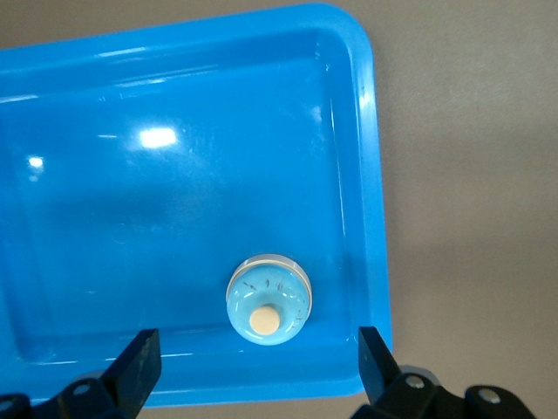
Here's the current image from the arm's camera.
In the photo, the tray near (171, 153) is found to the left of the gripper.
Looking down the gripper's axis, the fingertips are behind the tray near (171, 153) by 0.097 m.
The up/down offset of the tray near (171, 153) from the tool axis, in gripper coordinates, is 0.092 m up.
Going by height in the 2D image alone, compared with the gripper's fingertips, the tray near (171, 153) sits higher.
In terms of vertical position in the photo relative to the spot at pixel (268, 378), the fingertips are further up.
